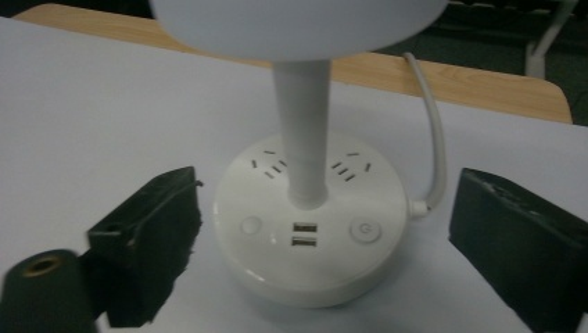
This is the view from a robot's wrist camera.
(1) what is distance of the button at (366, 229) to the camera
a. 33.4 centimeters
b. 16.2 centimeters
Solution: b
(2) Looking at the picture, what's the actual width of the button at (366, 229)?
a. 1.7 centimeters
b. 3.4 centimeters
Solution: a
